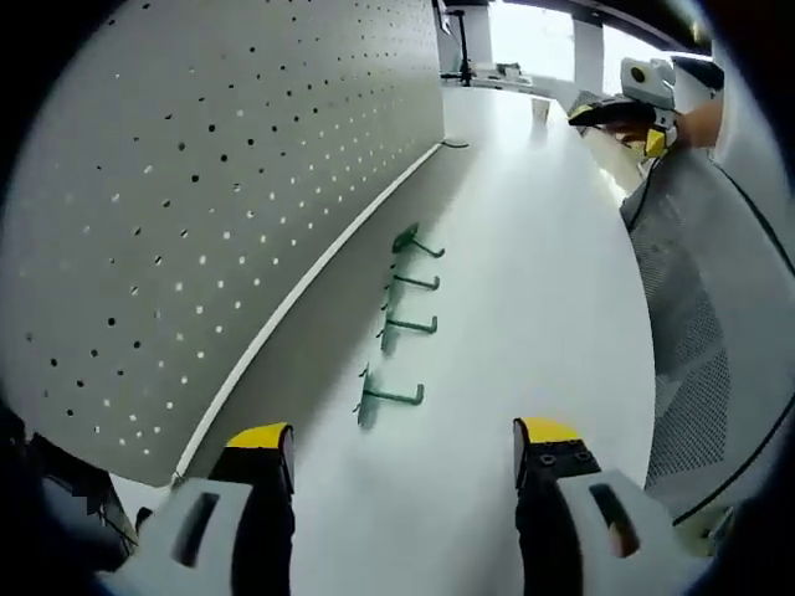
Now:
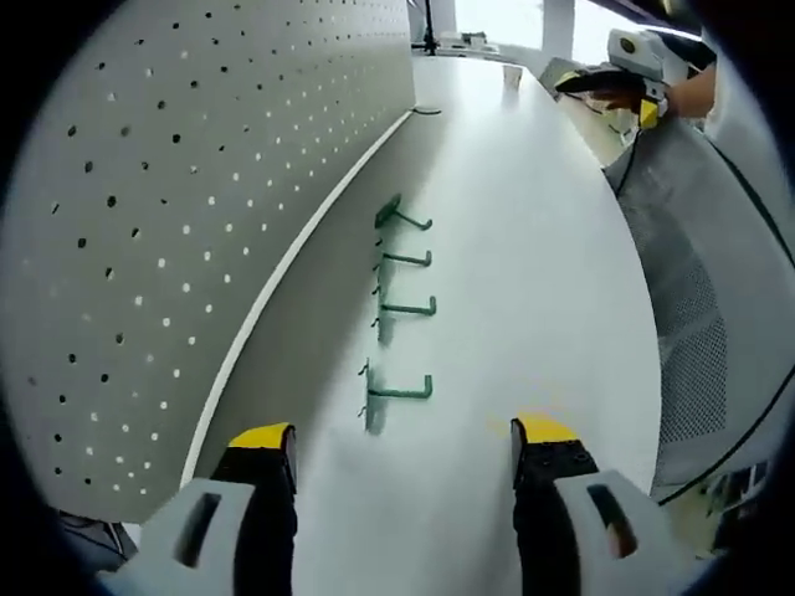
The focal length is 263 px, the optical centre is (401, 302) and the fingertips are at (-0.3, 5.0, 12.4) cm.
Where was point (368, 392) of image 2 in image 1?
[364, 392]
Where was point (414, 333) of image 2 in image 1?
[415, 347]
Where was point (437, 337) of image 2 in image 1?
[438, 351]
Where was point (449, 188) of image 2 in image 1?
[466, 218]
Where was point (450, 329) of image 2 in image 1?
[450, 345]
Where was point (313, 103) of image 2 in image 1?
[344, 134]
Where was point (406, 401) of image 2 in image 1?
[398, 405]
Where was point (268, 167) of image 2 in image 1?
[299, 189]
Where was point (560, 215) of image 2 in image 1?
[570, 247]
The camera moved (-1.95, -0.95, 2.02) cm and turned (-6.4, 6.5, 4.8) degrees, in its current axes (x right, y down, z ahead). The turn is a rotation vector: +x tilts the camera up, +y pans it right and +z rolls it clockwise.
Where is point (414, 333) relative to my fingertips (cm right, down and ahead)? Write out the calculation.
In image 1: (415, 347)
Lens distortion: small
With the camera's turn undone = (415, 347) rotated by (6.4, -6.5, -4.8) degrees = (388, 317)
Parallax in x = 388 - 414 = -26 px
Pixels from centre = 388 - 401 = -13 px
Depth = (focal length · move right - pixels from centre · move ahead) / parallax = (263 · (-1.95) - (-13) · 2.02) / (-26) = (-512.85 - (-26.26)) / (-26) = -486.59 / (-26) = 18.7 cm
Right of the camera = (x - centre x) · depth / focal length = (414 - 401) · 18.7 / 263 = 0.9 cm
Down from the camera = (y - centre y) · depth / focal length = (333 - 302) · 18.7 / 263 = 2.2 cm
Offset = (right, down, depth) - fingertips = (0.9, 2.2, 18.7) - (-0.3, 5.0, 12.4) = (1.2, -2.8, 6.3) cm
Between the fingers? no
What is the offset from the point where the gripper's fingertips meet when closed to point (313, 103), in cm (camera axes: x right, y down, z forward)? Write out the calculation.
In image 1: (344, 134)
Lens distortion: too large to triangulate
Depth by eye ≈ 18.2 cm
Right of the camera ≈ -8.1 cm
Down from the camera ≈ -18.5 cm
Offset = (right, down, depth) - fingertips = (-8.1, -18.5, 18.2) - (-0.3, 5.0, 12.4) = (-7.8, -23.5, 5.8) cm
Between the fingers? no
